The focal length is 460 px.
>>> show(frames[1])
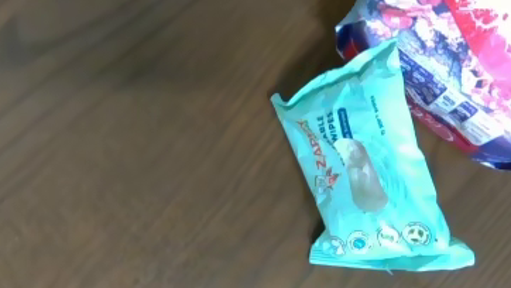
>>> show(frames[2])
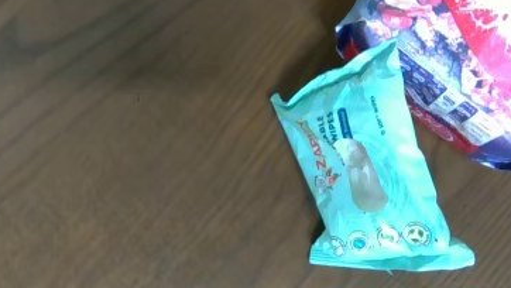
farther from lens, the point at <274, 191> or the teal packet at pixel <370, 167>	The point at <274, 191>
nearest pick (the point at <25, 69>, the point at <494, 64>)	The point at <494, 64>
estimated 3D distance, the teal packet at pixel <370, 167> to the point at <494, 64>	0.077 m
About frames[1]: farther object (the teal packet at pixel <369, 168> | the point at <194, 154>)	The point at <194, 154>
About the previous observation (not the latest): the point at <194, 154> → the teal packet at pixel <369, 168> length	0.109 m
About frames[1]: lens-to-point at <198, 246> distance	0.284 m
